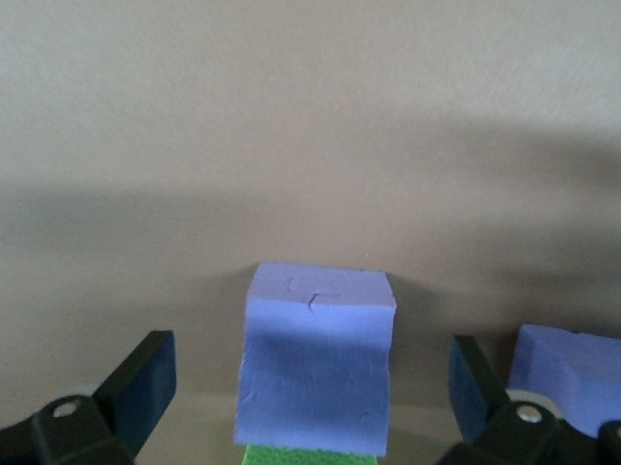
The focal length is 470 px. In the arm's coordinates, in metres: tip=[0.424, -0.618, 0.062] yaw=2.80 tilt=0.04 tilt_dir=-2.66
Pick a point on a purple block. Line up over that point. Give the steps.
Purple block: pixel (318, 323)
Where the gripper would land: (314, 348)
Offset right in the picture ≈ 0.002 m
Offset up in the picture ≈ 0.009 m
Picture right, in the arm's axes = (cos(yaw), sin(yaw)) = (cos(2.80), sin(2.80)) = (-0.942, 0.335)
Picture up, in the arm's axes = (-sin(yaw), cos(yaw)) = (-0.335, -0.942)
Move = offset right · picture right + offset up · picture up = 0.002 · (-0.942, 0.335) + 0.009 · (-0.335, -0.942) = (-0.005, -0.008) m
Goal = tip + move = (0.424, -0.618) + (-0.005, -0.008) = (0.419, -0.626) m
Length of the move = √((-0.005)² + (-0.008)²) = 0.009 m
Lined up already (within 0.02 m)? 0.009 < 0.02, so yes
